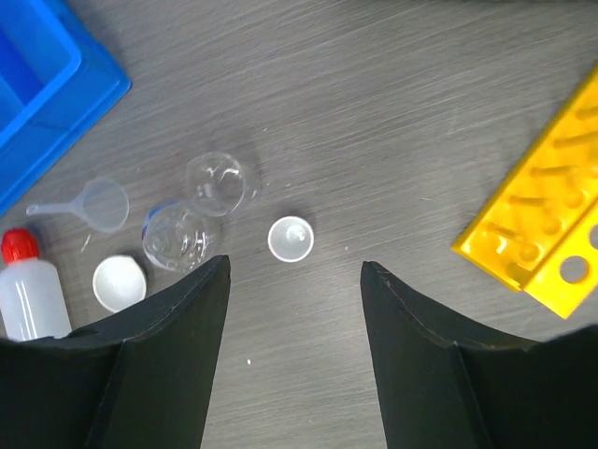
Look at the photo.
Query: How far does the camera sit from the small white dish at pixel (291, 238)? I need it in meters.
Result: Roughly 0.381m.
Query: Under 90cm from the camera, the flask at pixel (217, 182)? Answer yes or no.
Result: Yes.
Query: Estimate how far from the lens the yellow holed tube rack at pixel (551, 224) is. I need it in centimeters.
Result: Somewhere near 29.8cm.
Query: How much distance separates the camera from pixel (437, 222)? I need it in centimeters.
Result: About 37.4cm.
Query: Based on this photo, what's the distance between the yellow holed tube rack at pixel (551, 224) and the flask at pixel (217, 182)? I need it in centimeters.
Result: About 31.8cm.
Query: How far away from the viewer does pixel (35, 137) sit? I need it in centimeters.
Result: Estimated at 37.4cm.
